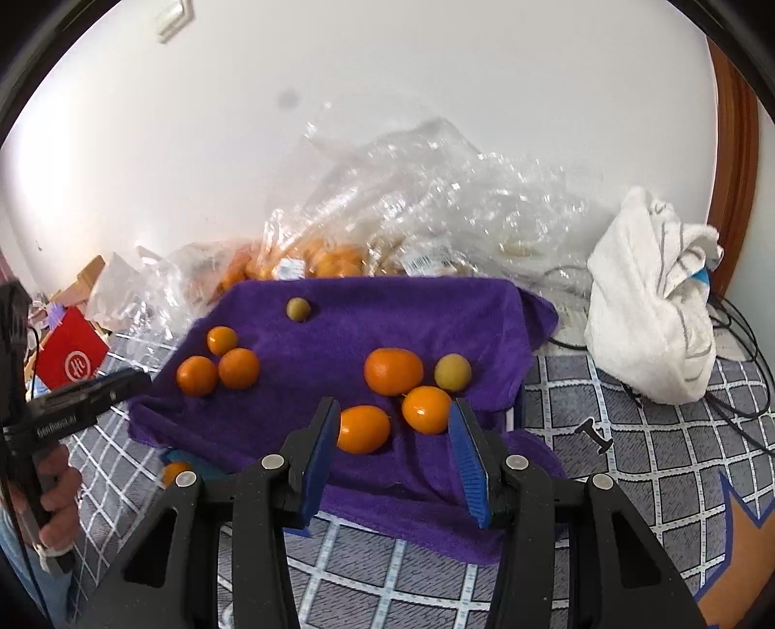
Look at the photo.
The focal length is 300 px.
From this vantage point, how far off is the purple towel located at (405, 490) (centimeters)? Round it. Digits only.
16
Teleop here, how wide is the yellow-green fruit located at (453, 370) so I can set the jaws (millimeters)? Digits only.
26
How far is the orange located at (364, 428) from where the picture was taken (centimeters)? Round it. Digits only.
18
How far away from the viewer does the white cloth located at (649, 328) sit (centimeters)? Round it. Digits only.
15
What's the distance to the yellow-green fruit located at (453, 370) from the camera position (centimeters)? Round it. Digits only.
20
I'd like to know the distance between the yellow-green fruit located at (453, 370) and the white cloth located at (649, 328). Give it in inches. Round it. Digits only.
6
